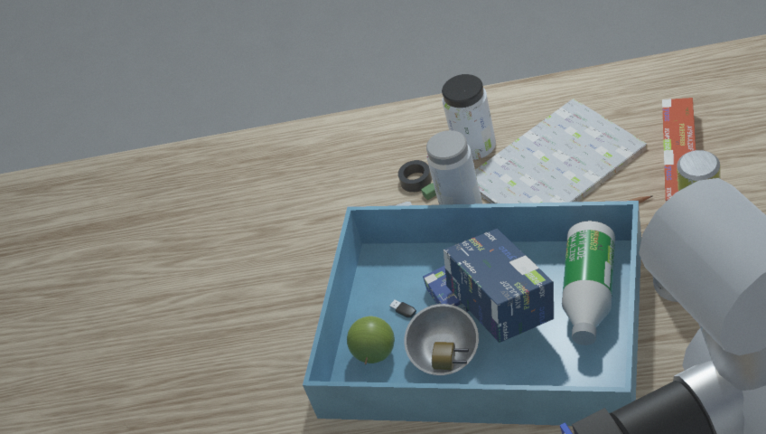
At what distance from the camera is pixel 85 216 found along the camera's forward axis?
6.293 feet

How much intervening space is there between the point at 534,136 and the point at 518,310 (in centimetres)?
39.4

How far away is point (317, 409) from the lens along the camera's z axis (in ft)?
5.07

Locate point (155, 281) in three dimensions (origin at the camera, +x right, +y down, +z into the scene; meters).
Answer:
(-0.334, 0.095, 1.788)

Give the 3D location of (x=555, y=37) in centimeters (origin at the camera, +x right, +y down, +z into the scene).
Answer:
(45.0, -46.8, 317.4)

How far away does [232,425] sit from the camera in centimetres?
158.3

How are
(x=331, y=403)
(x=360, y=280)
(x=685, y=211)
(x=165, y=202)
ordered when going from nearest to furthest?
(x=685, y=211) → (x=331, y=403) → (x=360, y=280) → (x=165, y=202)

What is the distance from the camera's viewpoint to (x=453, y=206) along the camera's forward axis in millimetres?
1659

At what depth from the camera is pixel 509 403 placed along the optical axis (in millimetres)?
1461

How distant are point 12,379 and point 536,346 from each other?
74.1cm

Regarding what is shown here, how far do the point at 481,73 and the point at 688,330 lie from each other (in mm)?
1693

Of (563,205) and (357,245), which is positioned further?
(357,245)

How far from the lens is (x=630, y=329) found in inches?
57.48

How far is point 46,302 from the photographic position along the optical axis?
1.81 metres

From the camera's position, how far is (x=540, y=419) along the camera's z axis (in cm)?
147.6

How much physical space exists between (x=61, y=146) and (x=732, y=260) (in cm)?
265.2

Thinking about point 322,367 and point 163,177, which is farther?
point 163,177

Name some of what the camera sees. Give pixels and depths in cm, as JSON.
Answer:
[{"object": "box", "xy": [499, 285], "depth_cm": 150.5}, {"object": "plug", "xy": [445, 355], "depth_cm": 153.9}]
